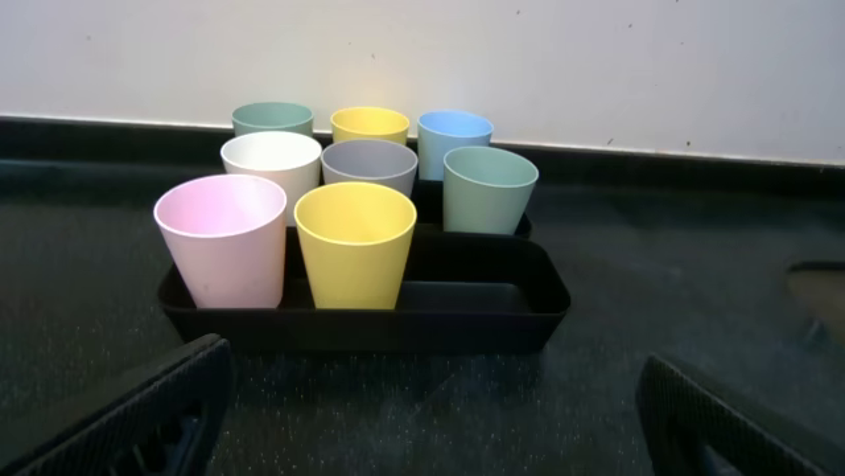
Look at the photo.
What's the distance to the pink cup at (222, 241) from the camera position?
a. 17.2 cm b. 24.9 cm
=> b. 24.9 cm
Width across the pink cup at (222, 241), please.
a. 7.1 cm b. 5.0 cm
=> a. 7.1 cm
